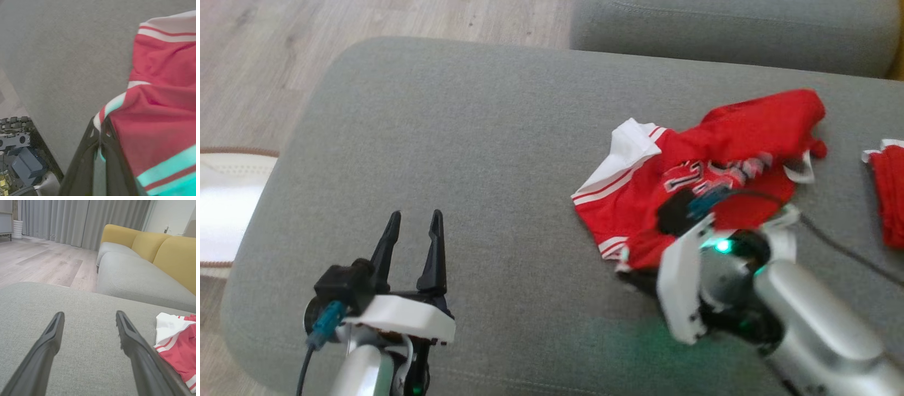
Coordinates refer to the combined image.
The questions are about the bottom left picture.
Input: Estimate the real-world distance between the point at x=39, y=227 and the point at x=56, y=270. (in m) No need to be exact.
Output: 2.62
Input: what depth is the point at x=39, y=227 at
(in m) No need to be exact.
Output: 3.49
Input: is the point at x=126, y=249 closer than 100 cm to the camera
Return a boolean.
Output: false
